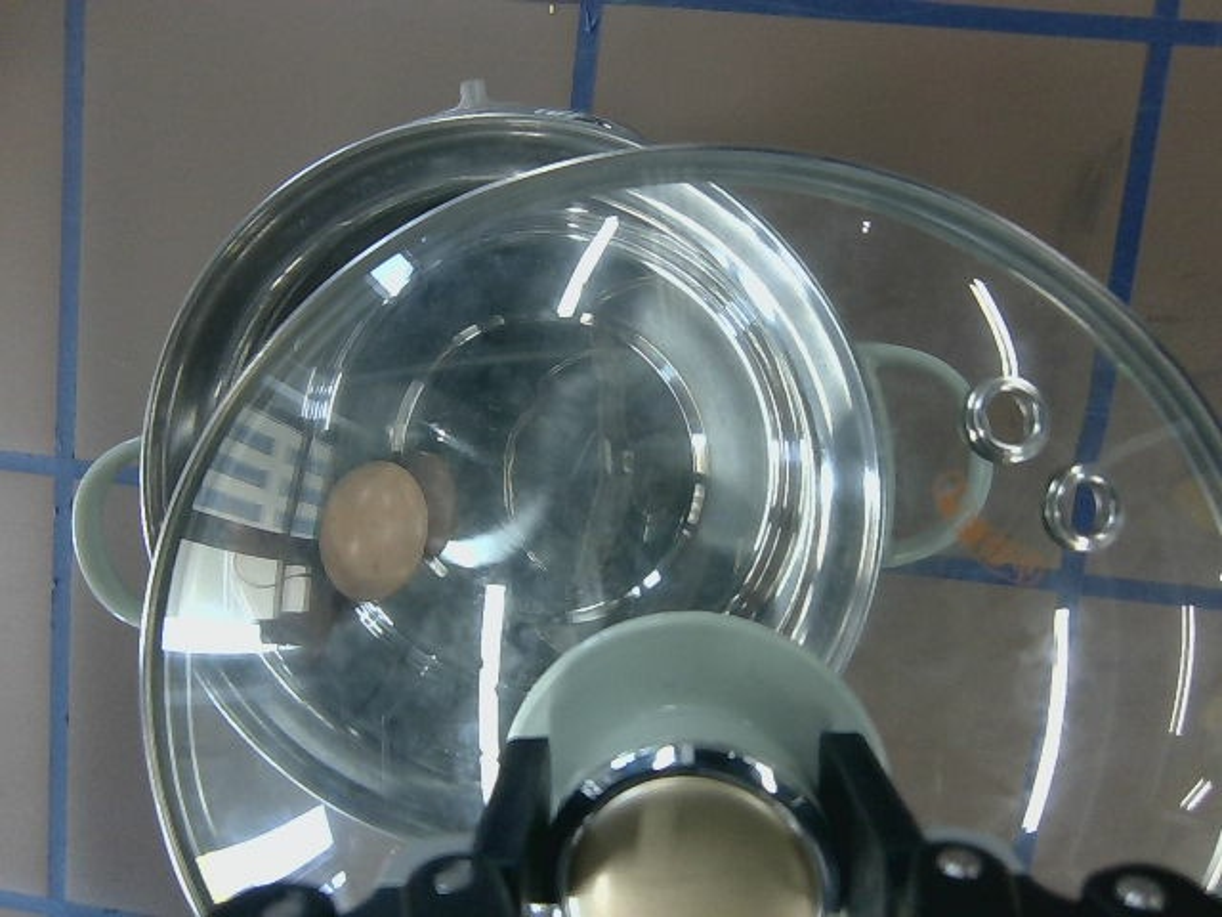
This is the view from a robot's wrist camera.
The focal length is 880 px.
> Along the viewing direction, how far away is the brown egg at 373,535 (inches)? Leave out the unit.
9.9
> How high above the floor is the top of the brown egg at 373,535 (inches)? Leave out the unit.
7.2
